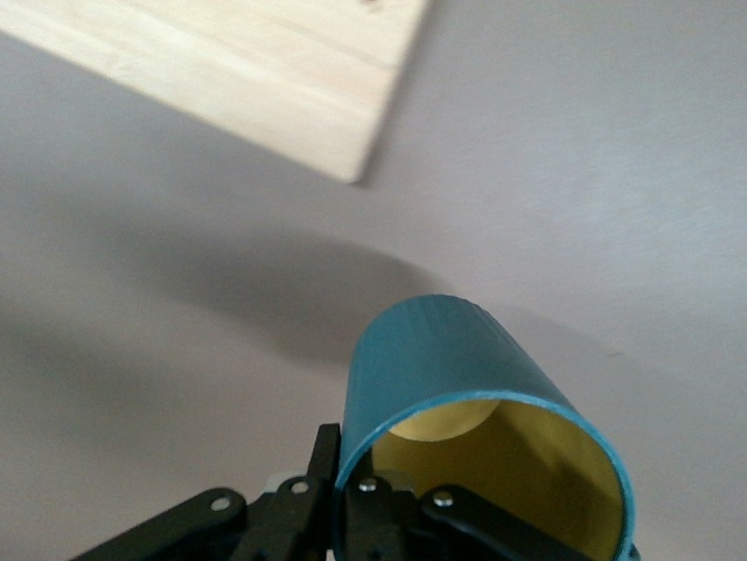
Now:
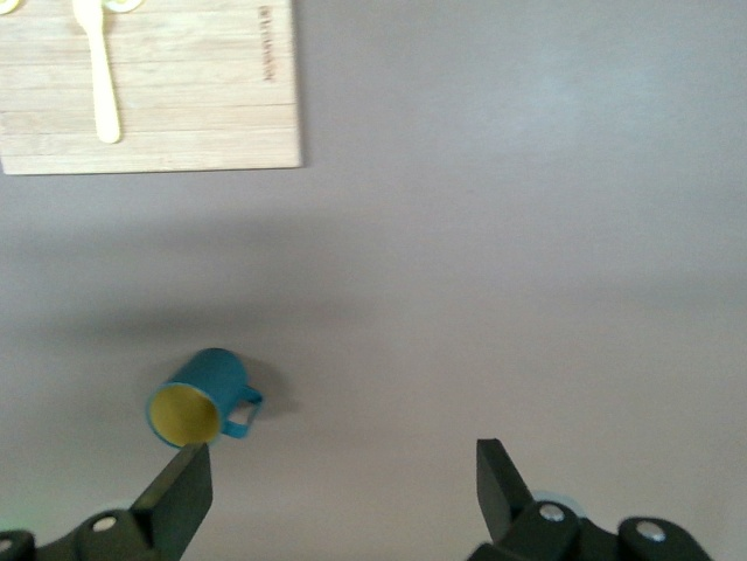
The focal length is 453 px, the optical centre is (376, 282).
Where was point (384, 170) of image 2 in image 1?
[494, 256]
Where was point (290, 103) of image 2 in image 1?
[387, 64]
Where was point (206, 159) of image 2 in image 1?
[193, 95]
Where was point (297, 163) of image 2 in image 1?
[351, 175]
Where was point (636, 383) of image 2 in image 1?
out of view
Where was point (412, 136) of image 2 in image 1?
[571, 223]
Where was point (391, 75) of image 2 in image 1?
[592, 101]
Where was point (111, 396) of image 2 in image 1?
out of view
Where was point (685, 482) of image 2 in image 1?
out of view
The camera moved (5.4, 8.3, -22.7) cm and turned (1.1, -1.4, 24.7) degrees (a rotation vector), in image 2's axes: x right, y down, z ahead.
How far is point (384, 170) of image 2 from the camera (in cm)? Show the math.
In image 1: (494, 256)
Lens distortion: small
Without the rotation = (494, 256) rotated by (-1.1, 1.4, -24.7) degrees = (485, 215)
Disparity in x = 485 − 384 = 101 px
Pixels from centre = 485 − 376 = 109 px
Depth = (focal length × move right − pixels from centre × move ahead) ÷ disparity = (453 × 5.4 − 109 × (-22.7)) ÷ 101 = (2446.2 − (-2474.3)) ÷ 101 = 4920.5 ÷ 101 = 48.7 cm
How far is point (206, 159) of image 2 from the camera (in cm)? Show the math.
In image 1: (193, 95)
Lens distortion: small
Without the rotation = (193, 95) rotated by (-1.1, 1.4, -24.7) degrees = (148, 196)
Disparity in x = 148 − 206 = -58 px
Pixels from centre = 148 − 376 = -228 px
Depth = (focal length × move right − pixels from centre × move ahead) ÷ disparity = (453 × 5.4 − (-228) × (-22.7)) ÷ (-58) = (2446.2 − 5175.6) ÷ (-58) = -2729.4 ÷ (-58) = 47.1 cm
